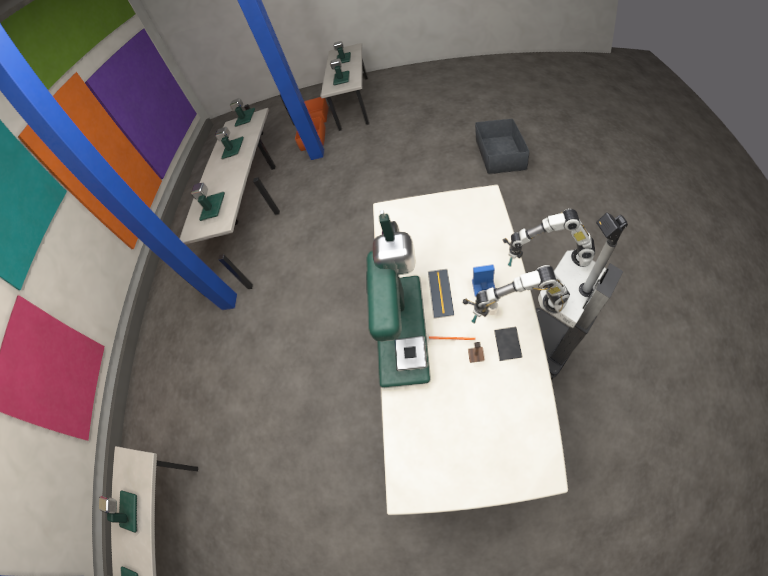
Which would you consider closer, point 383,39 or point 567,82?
point 567,82

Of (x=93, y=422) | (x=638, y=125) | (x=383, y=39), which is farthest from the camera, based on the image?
(x=383, y=39)

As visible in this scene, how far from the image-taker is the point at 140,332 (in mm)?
3768

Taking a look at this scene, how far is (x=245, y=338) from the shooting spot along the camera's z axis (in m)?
3.412

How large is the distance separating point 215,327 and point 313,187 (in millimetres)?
2031

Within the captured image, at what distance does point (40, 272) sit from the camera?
8.077ft

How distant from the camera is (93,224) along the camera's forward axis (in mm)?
3243

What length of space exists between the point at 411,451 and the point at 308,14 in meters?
6.044

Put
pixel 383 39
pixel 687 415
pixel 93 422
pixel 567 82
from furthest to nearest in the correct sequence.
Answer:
pixel 383 39 > pixel 567 82 > pixel 93 422 > pixel 687 415

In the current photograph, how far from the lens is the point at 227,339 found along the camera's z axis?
3.450 m

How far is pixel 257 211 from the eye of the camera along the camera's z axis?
428.1cm

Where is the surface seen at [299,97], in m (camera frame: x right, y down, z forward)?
(-0.990, -2.232, 3.749)

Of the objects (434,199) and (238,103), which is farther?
(238,103)

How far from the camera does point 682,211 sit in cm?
306.7

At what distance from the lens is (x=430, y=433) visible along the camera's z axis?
73.93 inches

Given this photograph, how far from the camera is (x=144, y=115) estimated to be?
13.263 ft

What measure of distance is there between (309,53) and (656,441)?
6957mm

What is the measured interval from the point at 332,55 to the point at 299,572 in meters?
6.499

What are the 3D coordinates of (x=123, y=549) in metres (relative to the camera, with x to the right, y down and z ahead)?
(-2.166, 2.174, 1.875)

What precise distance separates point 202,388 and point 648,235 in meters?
4.850

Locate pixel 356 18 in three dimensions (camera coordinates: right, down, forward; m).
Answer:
(-0.440, -4.314, 4.651)

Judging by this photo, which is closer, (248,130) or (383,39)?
(248,130)

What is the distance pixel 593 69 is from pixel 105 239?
7.691 metres
